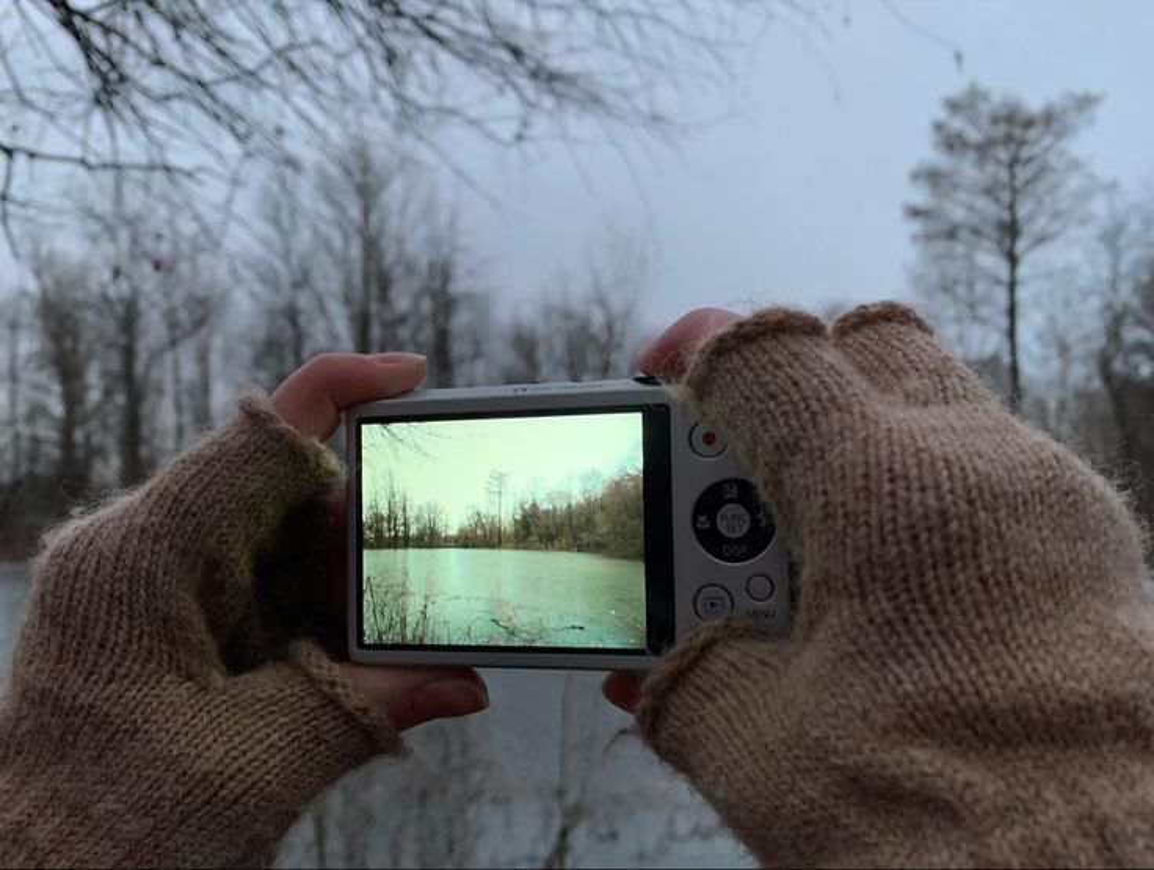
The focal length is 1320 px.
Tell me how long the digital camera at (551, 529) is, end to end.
8.9 cm

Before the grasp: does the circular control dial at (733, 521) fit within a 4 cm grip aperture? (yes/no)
yes

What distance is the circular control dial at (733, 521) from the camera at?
26.7 cm

